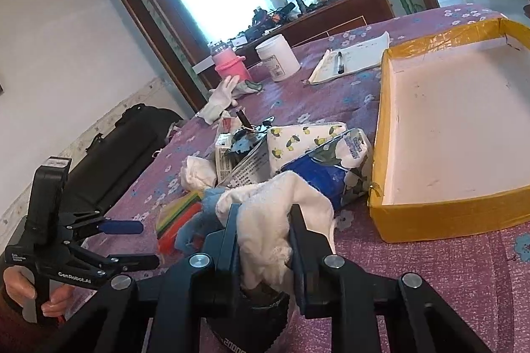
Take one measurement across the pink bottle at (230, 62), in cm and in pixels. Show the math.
Physical size ≈ 9.2 cm
Edges: (214, 67), (244, 58)
Size in pixels = √((244 - 214)² + (67 - 58)²) = 31 px
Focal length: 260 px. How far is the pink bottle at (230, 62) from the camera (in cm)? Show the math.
Depth = focal length × physical size / size in pixels = 260 × 9.2 / 31 = 77.2 cm
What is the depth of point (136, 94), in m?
1.76
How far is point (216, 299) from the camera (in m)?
0.07
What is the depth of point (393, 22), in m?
0.58
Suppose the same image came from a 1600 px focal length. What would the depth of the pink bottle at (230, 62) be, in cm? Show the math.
Depth = focal length × physical size / size in pixels = 1600 × 9.2 / 31 = 474.8 cm
